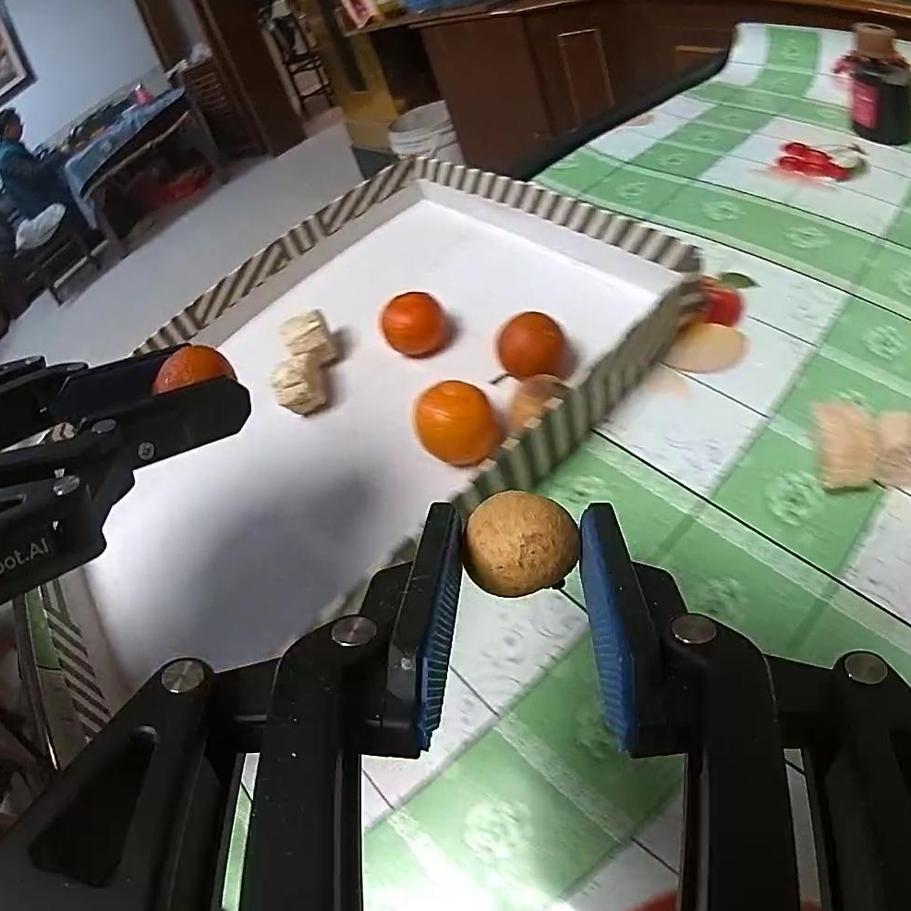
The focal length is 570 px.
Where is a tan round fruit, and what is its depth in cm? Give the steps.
Pixel: (522, 544)
Edges: (519, 490), (525, 596)
Size in pixels = sqrt((525 - 519)^2 + (596 - 490)^2) = 106 px
Real size ≈ 2.2 cm
Distance = focal length * real size / size in pixels = 570 * 2.2 / 106 = 11.8 cm
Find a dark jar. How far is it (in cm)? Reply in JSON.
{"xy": [882, 96], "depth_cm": 31.9}
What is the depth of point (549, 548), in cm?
11.1
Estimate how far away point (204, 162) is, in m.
3.335
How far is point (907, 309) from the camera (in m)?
0.230
